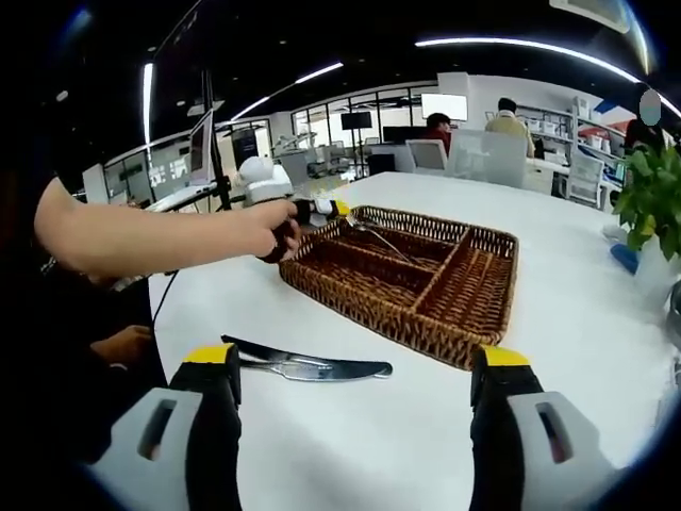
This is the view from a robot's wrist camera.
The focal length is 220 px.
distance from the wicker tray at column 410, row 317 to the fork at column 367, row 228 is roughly 25 centimeters
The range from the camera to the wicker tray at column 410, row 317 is 21 centimeters.
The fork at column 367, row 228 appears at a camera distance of 43 centimeters.
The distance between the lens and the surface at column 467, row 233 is 35 centimeters.
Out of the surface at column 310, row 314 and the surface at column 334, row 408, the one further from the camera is the surface at column 310, row 314.
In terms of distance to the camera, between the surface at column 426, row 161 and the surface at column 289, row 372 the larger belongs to the surface at column 426, row 161.
